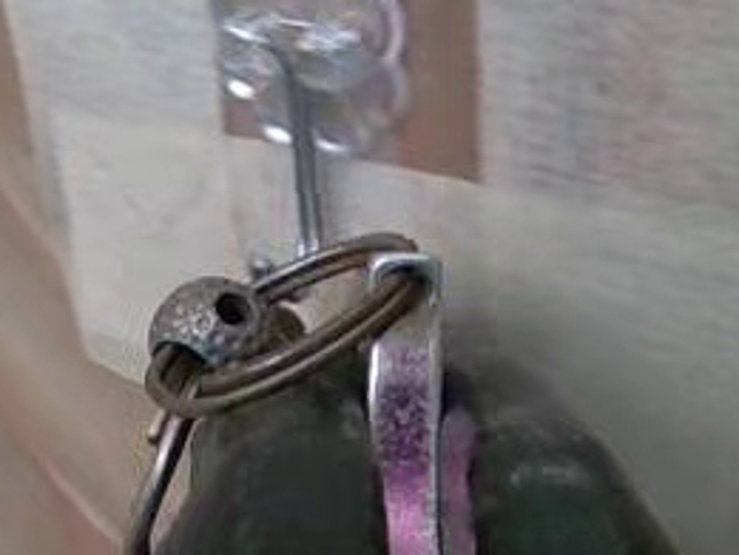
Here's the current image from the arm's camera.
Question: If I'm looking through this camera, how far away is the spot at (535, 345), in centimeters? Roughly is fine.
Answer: It's about 11 centimeters away.

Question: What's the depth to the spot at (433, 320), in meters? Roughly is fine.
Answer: It's about 0.10 meters away.

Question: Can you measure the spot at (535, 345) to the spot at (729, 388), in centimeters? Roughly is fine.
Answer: roughly 2 centimeters

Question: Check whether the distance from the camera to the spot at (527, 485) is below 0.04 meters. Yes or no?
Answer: no

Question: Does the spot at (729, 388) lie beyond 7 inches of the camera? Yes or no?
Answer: no

